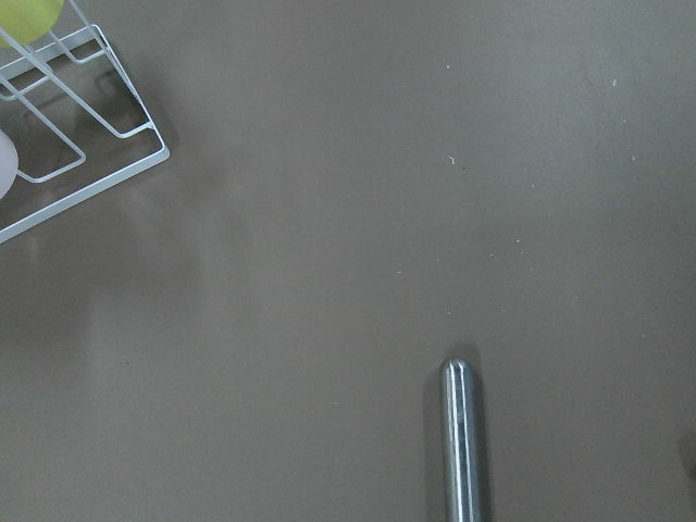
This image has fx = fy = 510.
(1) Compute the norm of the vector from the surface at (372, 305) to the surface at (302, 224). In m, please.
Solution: 0.083m
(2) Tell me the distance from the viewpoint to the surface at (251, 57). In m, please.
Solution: 0.423m
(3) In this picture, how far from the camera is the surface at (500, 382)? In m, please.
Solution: 0.377m
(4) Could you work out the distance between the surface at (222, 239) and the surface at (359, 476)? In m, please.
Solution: 0.201m
